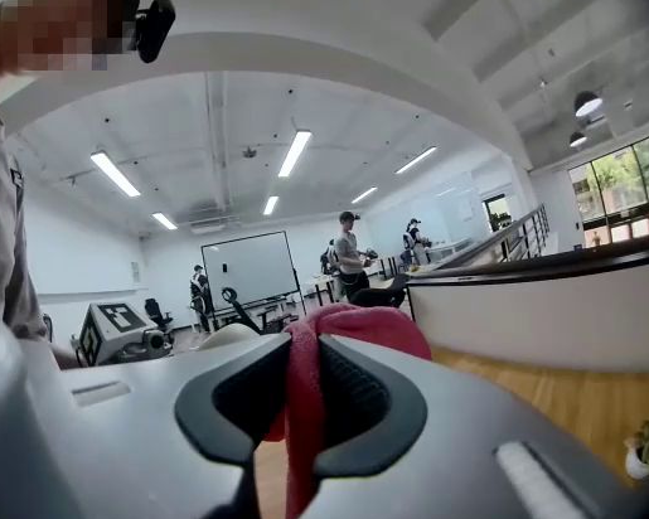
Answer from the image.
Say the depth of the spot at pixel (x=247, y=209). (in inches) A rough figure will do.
211 in
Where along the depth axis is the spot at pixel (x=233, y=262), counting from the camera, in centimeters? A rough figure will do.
245 cm
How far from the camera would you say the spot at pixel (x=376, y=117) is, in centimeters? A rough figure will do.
329 cm
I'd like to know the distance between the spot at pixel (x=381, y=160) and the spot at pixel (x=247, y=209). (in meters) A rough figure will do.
4.26 m
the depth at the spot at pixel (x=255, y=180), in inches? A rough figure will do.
175 in
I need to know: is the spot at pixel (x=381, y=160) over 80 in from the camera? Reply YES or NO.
YES
